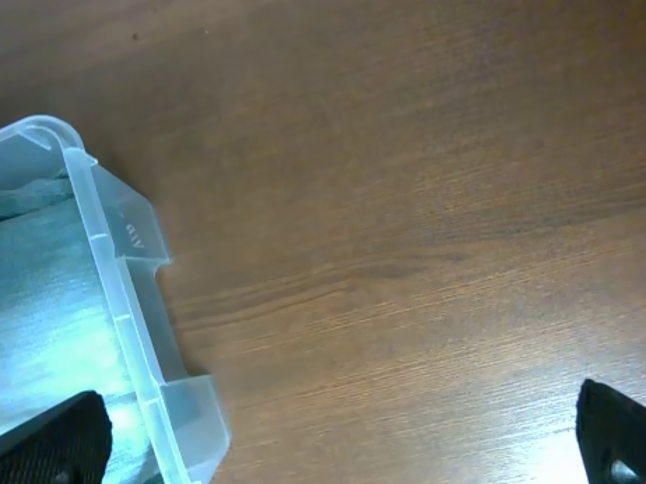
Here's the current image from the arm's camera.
required lateral move for the container at (34, 148) ... left
gripper approach offset of the container at (34, 148) (mm) ... 230
